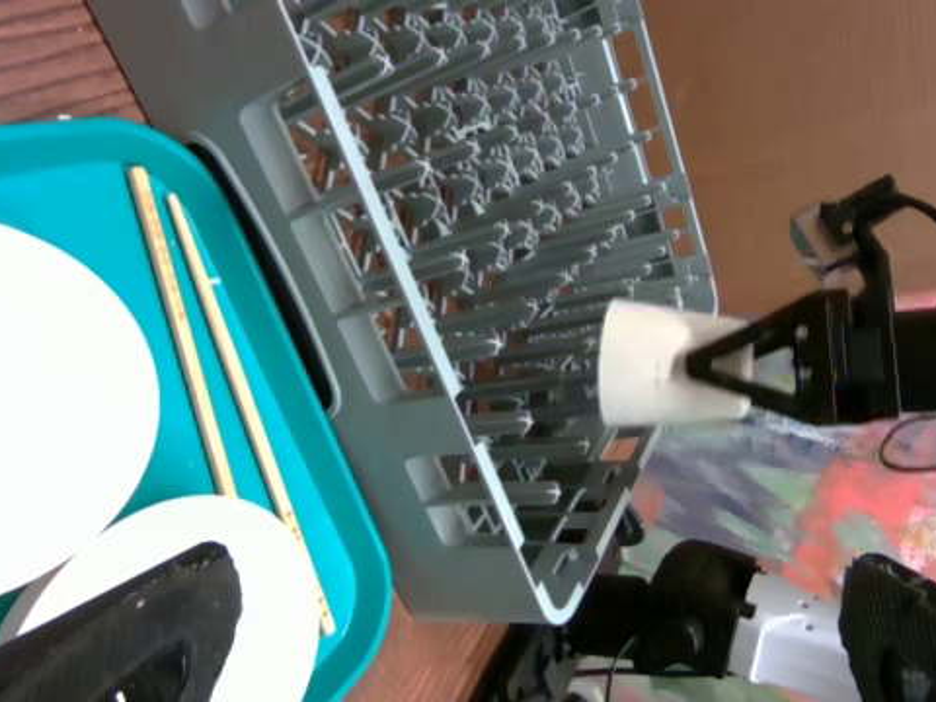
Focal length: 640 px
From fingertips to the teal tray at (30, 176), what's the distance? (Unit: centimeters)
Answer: The gap is 28.6 centimeters.
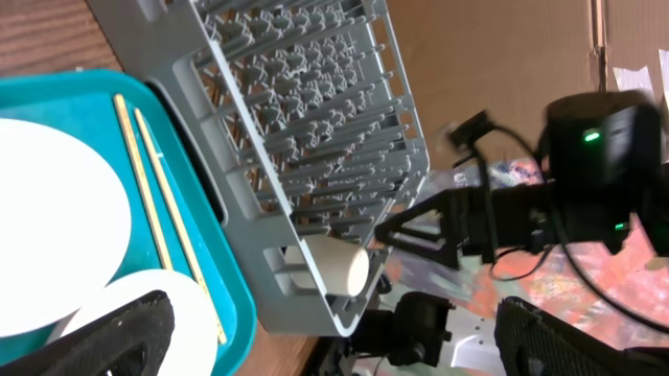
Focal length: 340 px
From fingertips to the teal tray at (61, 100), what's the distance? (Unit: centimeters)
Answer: The gap is 28.6 centimeters.
